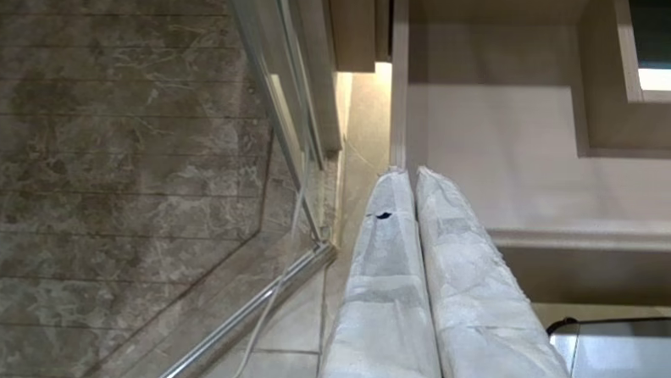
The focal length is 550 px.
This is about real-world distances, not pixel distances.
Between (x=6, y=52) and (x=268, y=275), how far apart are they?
0.721 metres

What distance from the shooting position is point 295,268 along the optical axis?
90.3 cm

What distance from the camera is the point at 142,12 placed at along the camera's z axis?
116.7cm

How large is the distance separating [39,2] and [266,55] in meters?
0.952

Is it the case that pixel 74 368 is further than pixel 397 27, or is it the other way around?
pixel 74 368

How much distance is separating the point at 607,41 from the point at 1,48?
1.116m

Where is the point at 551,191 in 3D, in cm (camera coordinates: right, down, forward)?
(27.6, 0.5, 70.2)

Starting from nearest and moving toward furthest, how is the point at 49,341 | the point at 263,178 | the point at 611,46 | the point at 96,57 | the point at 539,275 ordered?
the point at 539,275, the point at 611,46, the point at 49,341, the point at 263,178, the point at 96,57

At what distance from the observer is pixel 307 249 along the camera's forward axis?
36.41 inches

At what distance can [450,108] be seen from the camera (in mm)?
763

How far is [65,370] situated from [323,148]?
537 mm

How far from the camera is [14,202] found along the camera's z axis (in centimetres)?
98.8

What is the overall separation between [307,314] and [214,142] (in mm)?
366

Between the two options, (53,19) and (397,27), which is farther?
(53,19)

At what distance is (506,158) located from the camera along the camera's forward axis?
28.61 inches

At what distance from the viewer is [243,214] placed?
0.978m

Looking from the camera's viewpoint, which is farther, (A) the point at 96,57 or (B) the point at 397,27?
(A) the point at 96,57

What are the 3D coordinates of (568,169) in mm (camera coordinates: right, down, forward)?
(303, -25, 714)

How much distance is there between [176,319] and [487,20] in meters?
0.666

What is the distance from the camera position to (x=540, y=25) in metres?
0.805

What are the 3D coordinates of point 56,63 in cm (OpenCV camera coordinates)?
(-55.5, -24.5, 112.4)

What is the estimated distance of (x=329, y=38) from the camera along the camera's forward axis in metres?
0.751

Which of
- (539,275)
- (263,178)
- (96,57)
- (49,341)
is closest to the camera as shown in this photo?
(539,275)
